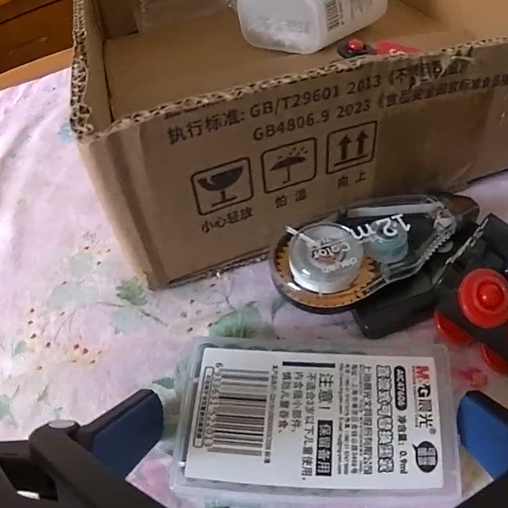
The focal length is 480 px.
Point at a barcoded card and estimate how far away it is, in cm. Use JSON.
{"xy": [280, 419], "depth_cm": 14.3}
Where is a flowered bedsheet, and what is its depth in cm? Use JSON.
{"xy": [4, 313], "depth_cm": 17.2}
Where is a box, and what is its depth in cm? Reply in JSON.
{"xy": [209, 141], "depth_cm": 13.6}
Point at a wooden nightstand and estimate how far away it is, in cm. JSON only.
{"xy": [18, 20], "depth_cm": 73.2}
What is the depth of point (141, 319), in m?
0.171
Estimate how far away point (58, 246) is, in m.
0.195
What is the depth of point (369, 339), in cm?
16.9
